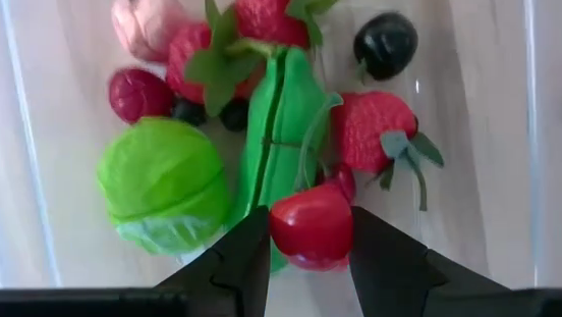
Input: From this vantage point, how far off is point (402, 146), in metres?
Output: About 0.122m
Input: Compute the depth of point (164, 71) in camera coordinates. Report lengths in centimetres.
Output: About 14.3cm
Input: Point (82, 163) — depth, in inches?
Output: About 5.9in
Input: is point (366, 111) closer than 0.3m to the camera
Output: Yep
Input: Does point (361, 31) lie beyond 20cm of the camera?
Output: Nope
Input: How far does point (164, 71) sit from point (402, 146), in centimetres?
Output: About 10.3cm
